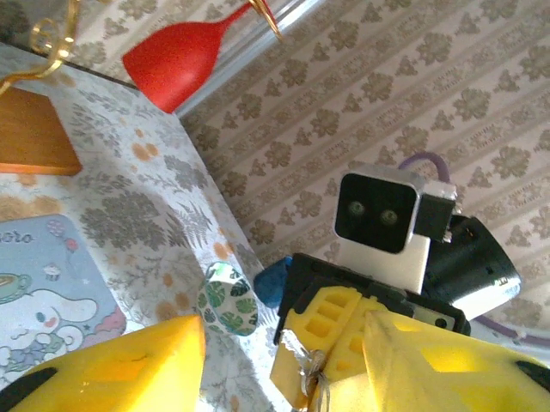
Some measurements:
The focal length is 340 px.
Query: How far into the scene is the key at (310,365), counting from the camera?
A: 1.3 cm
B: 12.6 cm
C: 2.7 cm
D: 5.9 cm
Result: B
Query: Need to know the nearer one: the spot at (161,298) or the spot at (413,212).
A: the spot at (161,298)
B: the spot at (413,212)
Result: B
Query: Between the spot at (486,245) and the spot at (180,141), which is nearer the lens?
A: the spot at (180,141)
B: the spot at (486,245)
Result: B
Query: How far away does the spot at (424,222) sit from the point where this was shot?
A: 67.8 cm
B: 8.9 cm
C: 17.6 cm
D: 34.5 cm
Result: C
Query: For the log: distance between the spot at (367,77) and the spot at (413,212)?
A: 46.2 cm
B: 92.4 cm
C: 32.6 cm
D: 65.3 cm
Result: D
